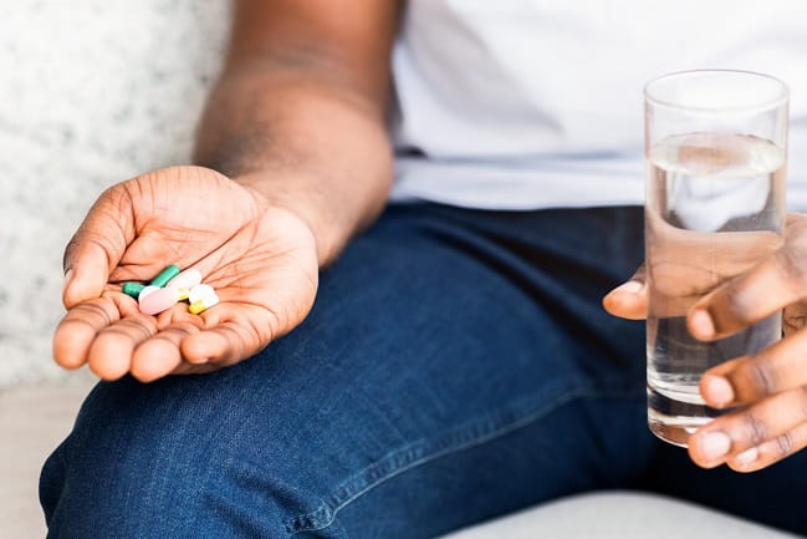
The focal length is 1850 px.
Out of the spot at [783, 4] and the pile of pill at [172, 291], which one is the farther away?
The spot at [783, 4]
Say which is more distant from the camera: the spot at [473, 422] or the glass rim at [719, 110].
The spot at [473, 422]
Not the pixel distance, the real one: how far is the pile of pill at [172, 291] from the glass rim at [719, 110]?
25.9 centimeters
